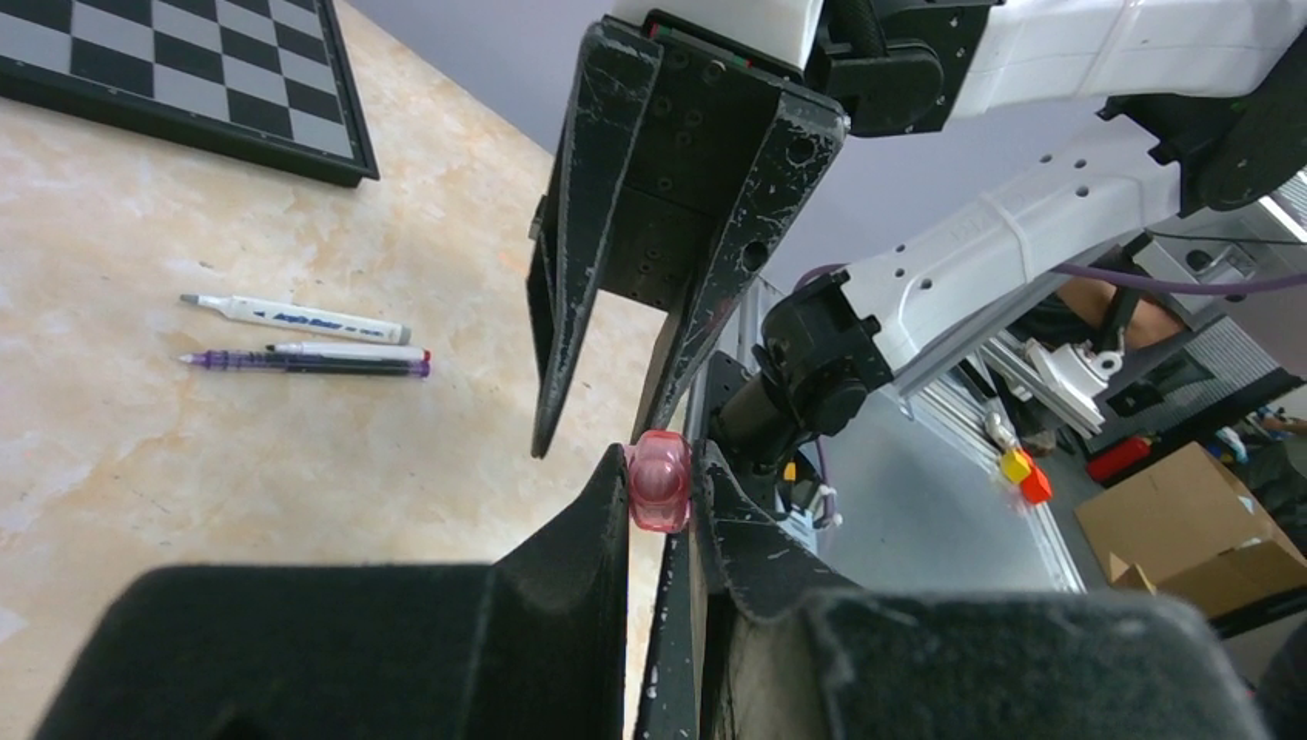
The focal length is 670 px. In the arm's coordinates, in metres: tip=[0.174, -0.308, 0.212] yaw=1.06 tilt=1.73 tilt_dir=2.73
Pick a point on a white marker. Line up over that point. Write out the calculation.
White marker: at (242, 309)
Spot straight below the gripper: below the image
Error right in the image ~ -0.132 m
Error up in the image ~ 0.175 m
Image right, in the arm's axes = (cos(yaw), sin(yaw)) = (cos(1.06), sin(1.06)) = (0.489, 0.872)
Image up, in the arm's axes = (-sin(yaw), cos(yaw)) = (-0.872, 0.489)
Move = error right * image right + error up * image up = -0.132 * (0.489, 0.872) + 0.175 * (-0.872, 0.489) = (-0.217, -0.030) m
Goal = tip + move = (0.174, -0.308) + (-0.217, -0.030) = (-0.043, -0.338) m
Length of the move = sqrt((-0.217)**2 + (-0.030)**2) = 0.219 m
Lined up before moving (within 0.02 m)? 0.219 >= 0.02, so no
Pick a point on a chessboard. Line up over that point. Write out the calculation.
Chessboard: at (215, 76)
Spot straight below the gripper: below the image
Error right in the image ~ -0.226 m
Error up in the image ~ 0.328 m
Image right, in the arm's axes = (cos(yaw), sin(yaw)) = (cos(1.06), sin(1.06)) = (0.489, 0.872)
Image up, in the arm's axes = (-sin(yaw), cos(yaw)) = (-0.872, 0.489)
Move = error right * image right + error up * image up = -0.226 * (0.489, 0.872) + 0.328 * (-0.872, 0.489) = (-0.397, -0.037) m
Goal = tip + move = (0.174, -0.308) + (-0.397, -0.037) = (-0.223, -0.345) m
Length of the move = sqrt((-0.397)**2 + (-0.037)**2) = 0.399 m
Lined up before moving (within 0.02 m)? 0.399 >= 0.02, so no
